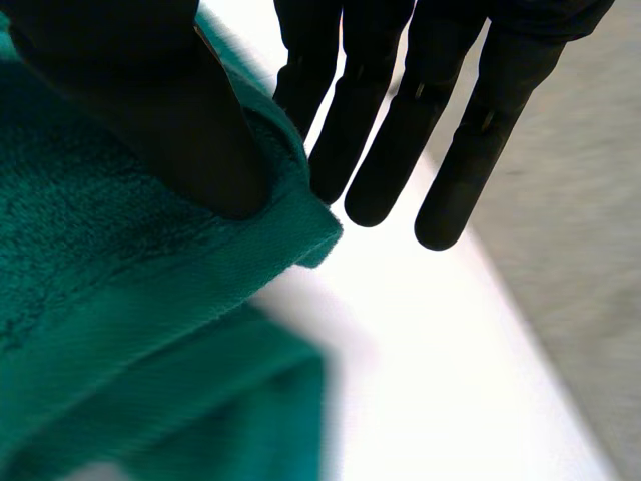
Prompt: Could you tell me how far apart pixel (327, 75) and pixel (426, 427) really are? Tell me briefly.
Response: Measured in 3D, the distance from pixel (327, 75) to pixel (426, 427) is 7.9 in.

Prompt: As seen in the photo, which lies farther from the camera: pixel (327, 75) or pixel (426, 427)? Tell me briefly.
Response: As for pixel (327, 75) and pixel (426, 427), the farther away is pixel (426, 427).

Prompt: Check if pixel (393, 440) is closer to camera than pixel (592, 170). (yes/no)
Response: Yes.

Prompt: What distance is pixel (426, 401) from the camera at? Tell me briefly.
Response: From where the picture was taken, pixel (426, 401) is about 9.6 in away.

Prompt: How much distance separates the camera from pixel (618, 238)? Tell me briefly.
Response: From the lens, pixel (618, 238) is about 18.5 in away.

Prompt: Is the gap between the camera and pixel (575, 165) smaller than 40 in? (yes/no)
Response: Yes.

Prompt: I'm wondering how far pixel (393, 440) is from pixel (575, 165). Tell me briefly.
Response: Measured point to point, pixel (575, 165) and pixel (393, 440) are 19.5 in apart.

